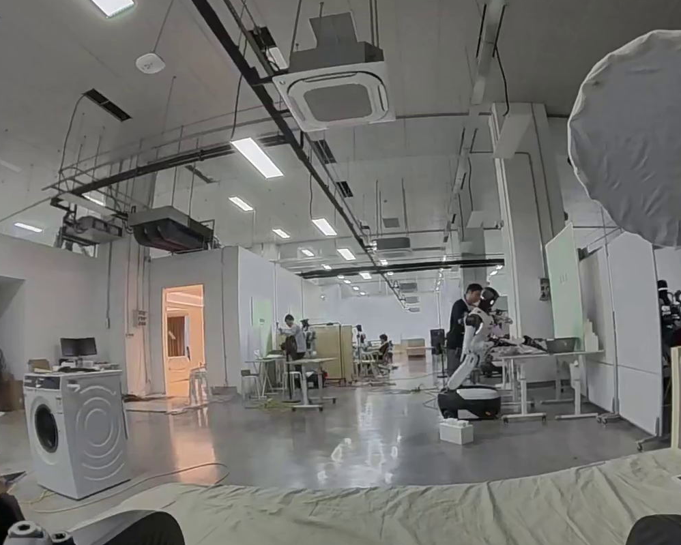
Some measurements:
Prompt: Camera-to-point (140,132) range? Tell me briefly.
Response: Point (140,132) sits about 6.78 m away.

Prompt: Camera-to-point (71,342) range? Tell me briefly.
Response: Point (71,342) sits about 6.14 m away.

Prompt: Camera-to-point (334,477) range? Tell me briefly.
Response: Point (334,477) sits about 2.60 m away.

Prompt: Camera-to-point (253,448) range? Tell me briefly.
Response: Point (253,448) sits about 3.60 m away.

